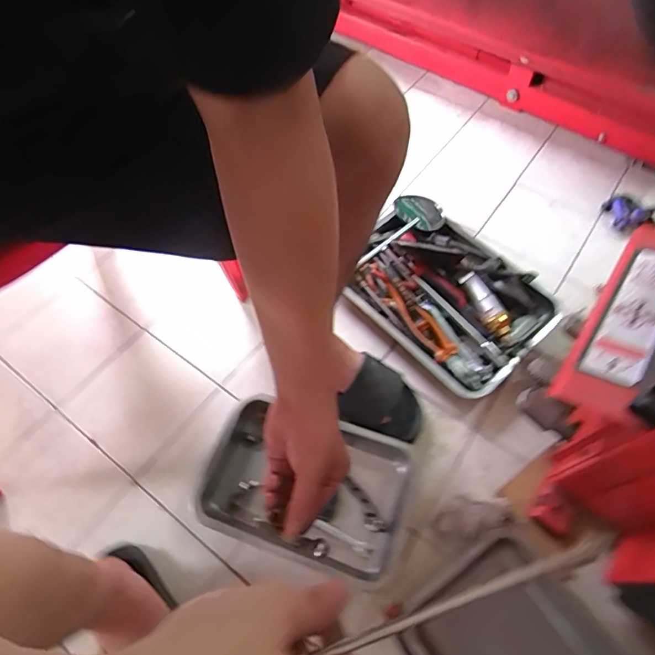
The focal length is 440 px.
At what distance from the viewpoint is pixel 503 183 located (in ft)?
4.04

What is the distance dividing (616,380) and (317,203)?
428mm

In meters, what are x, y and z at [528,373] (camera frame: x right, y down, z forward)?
(0.351, 0.081, 0.772)

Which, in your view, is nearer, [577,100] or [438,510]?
[438,510]

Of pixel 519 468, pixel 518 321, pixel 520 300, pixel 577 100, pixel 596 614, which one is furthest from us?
pixel 577 100

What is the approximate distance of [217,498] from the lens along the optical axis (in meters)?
0.69

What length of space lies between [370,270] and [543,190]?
1.789 feet

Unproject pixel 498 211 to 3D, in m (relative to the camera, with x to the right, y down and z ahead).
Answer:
(0.419, -0.283, 1.078)

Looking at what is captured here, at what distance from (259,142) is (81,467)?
0.65 metres

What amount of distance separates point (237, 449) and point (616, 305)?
598 millimetres

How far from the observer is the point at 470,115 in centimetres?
122.8

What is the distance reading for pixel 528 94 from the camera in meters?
1.17

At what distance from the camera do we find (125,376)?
80.8 cm

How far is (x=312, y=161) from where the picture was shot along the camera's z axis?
30.7cm

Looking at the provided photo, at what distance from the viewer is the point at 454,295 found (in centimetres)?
83.8

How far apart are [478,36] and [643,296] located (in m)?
0.88

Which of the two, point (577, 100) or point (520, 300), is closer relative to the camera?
point (520, 300)

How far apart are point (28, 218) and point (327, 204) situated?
276mm

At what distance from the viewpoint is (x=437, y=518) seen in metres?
0.67

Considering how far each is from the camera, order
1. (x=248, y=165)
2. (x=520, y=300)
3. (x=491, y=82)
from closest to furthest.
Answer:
1. (x=248, y=165)
2. (x=520, y=300)
3. (x=491, y=82)

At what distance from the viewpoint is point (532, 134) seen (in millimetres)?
1176

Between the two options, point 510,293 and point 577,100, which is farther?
point 577,100

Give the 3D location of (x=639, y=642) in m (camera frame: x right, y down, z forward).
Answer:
(0.397, 0.400, 0.562)
